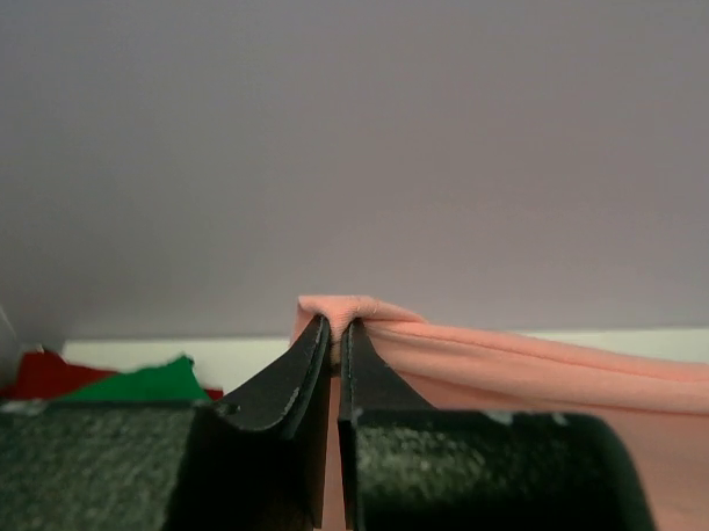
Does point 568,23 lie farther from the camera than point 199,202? No
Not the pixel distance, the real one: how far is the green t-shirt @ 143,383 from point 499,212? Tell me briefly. About 17.1 in, straight-line.
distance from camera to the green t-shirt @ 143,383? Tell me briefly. The depth is 19.0 in.
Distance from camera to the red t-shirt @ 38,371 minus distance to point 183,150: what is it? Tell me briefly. Just about 4.4 in.
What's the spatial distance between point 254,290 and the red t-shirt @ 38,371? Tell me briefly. Straight line: 10.5 in.
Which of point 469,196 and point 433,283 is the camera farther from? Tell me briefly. I'd go with point 433,283.
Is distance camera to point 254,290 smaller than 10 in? No
